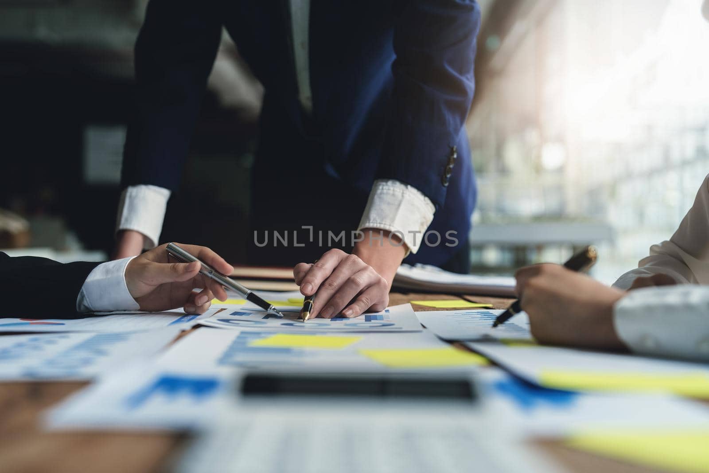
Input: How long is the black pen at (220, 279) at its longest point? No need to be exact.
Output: That's around 134 mm.
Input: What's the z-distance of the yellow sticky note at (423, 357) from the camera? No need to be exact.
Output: About 379 mm from the camera.
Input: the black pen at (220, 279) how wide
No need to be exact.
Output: Roughly 10 mm.
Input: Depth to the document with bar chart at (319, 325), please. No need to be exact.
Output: Estimated at 522 mm.
